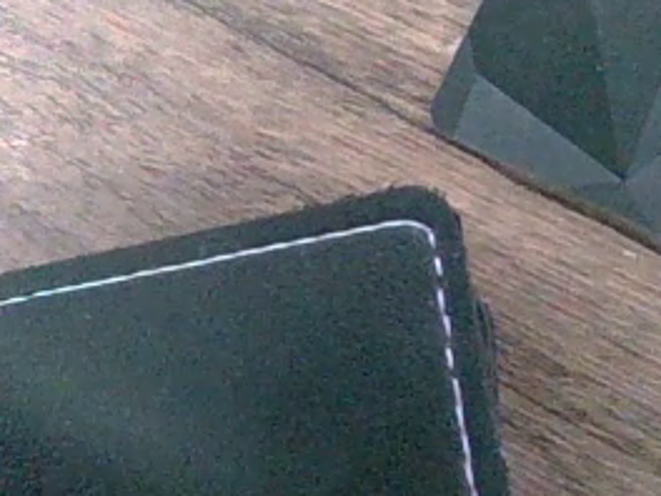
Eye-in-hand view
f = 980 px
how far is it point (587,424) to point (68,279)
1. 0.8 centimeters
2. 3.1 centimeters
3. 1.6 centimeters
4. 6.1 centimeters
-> 4
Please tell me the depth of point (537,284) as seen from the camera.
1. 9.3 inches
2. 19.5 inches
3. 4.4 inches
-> 3
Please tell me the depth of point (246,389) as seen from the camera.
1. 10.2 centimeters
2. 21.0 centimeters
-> 1
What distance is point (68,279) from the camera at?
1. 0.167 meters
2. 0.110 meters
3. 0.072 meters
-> 2
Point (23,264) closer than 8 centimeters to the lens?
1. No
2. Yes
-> 1
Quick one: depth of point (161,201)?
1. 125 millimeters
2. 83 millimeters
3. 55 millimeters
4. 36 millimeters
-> 1
